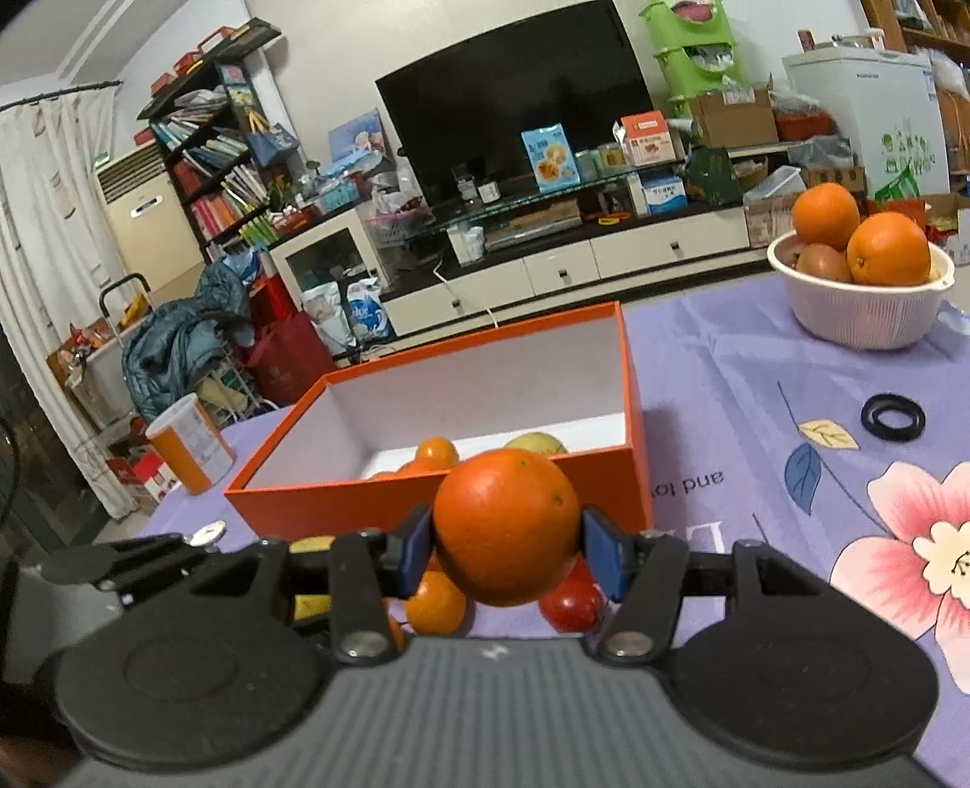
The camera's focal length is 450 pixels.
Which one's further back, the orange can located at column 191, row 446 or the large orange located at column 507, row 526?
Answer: The orange can.
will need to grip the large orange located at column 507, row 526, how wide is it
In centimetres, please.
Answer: ~4.4 cm.
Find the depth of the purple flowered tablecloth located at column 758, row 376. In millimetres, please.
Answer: ~352 mm.
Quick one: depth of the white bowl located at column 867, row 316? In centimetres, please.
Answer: ~28.4 cm.
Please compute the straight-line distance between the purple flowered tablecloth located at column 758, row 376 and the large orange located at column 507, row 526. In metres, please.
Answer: ~0.328 m.
